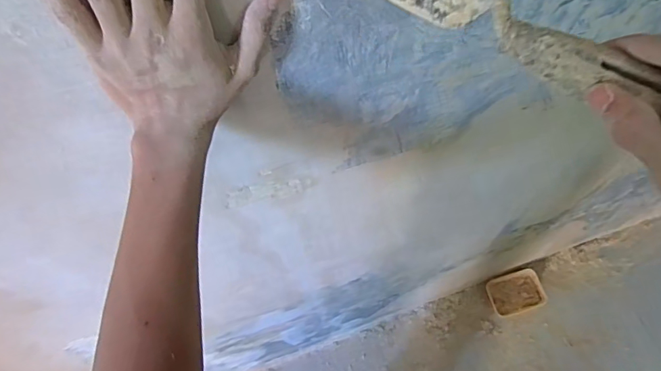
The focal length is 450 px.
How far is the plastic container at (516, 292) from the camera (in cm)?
147.5
